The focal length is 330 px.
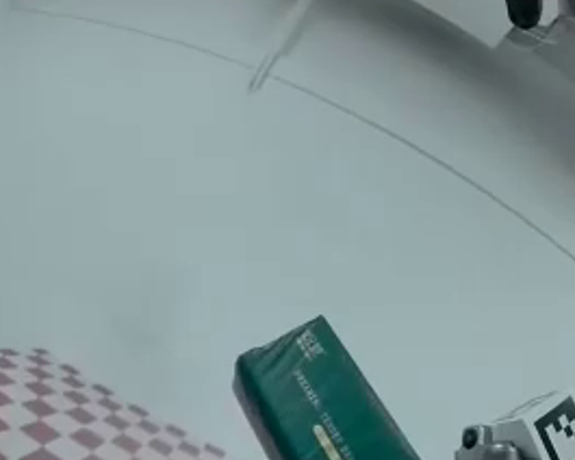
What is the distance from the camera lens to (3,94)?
4.084ft

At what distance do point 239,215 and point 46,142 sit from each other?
882mm

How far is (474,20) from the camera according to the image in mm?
1368

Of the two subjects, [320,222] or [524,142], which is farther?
[524,142]

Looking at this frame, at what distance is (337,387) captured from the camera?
0.18 m

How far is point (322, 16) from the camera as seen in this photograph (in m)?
1.55

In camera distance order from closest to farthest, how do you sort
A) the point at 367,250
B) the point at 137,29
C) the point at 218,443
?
the point at 218,443 → the point at 367,250 → the point at 137,29

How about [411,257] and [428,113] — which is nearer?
[411,257]

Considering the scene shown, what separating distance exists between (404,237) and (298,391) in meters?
1.12

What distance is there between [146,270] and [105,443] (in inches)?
23.44

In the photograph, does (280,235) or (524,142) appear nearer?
(280,235)

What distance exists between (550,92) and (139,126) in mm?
2171

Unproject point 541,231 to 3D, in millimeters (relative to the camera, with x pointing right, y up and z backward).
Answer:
(1160, 40, -1308)

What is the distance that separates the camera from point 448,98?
1464 millimetres

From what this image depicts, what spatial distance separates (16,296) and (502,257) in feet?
6.28

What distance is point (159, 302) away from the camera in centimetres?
103.0

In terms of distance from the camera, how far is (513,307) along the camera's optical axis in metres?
1.17

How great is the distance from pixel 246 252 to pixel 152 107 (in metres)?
0.72

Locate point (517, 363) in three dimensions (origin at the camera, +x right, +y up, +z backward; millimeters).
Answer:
(949, -505, -1102)

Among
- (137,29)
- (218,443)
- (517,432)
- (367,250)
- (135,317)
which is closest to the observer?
(517,432)

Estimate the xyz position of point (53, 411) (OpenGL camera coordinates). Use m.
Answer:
(-0.554, -0.400, -0.584)

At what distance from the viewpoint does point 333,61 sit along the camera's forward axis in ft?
4.74

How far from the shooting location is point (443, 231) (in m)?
1.24
